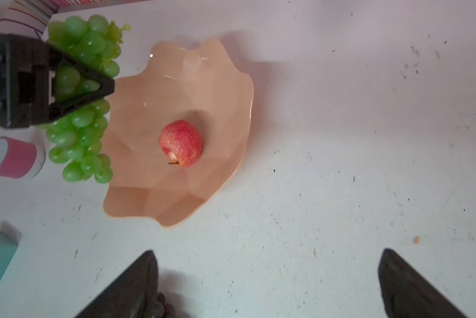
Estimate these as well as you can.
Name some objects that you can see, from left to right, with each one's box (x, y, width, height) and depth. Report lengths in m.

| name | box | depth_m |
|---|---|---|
| orange bowl | [102, 38, 152, 189] | 0.389 |
| red apple | [159, 120, 44, 47] | 0.323 |

